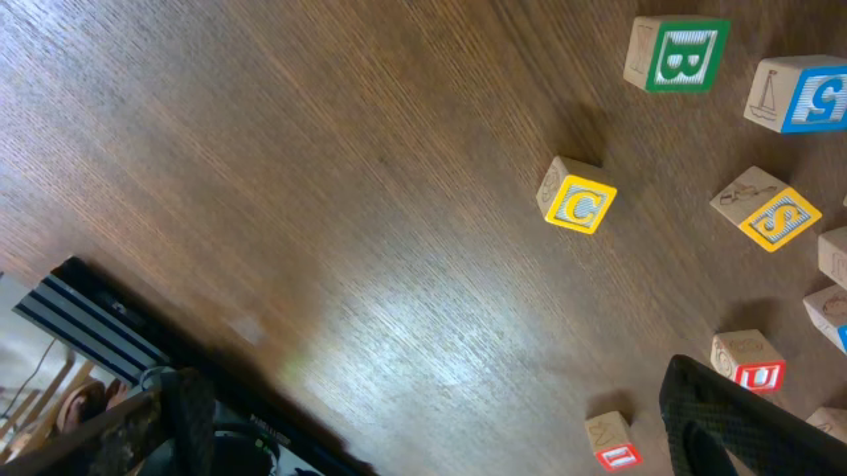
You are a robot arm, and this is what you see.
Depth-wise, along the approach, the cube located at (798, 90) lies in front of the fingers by 13.6cm.
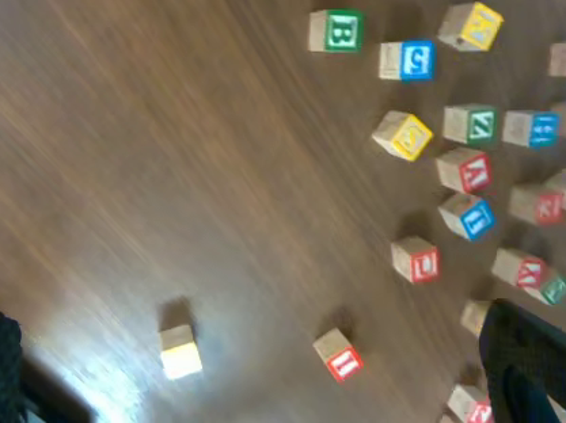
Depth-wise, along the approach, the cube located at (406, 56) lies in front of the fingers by 29.1cm.
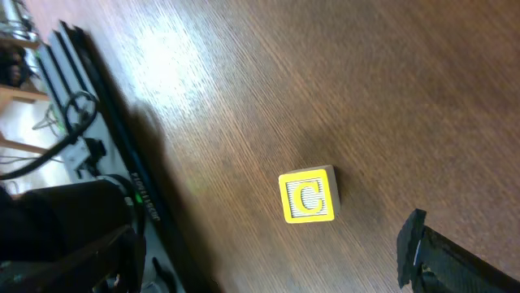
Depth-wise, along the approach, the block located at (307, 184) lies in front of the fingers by 6.2cm.
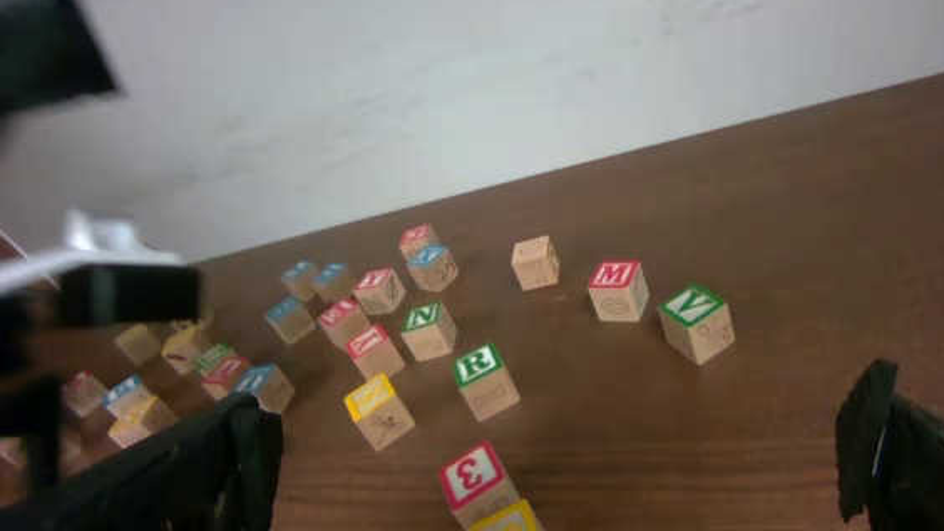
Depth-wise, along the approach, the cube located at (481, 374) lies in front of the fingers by 19.6cm.
